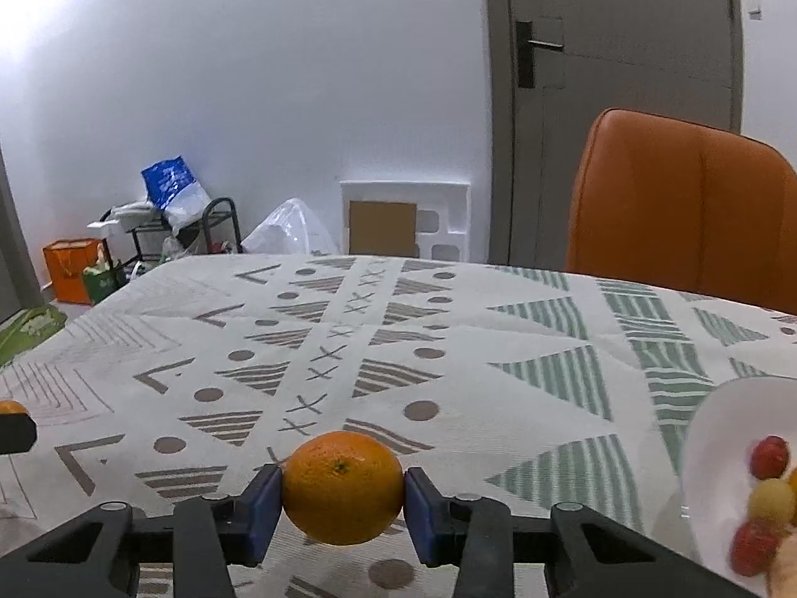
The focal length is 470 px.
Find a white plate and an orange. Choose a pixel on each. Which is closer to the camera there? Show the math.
White plate: pixel (725, 409), depth ~ 17.6 cm
Orange: pixel (344, 494), depth ~ 12.1 cm
Compare the depths: 12.1 < 17.6
Closer to the camera: orange
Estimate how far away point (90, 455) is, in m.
0.231
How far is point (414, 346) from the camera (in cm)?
28.8
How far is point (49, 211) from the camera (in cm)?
211.1
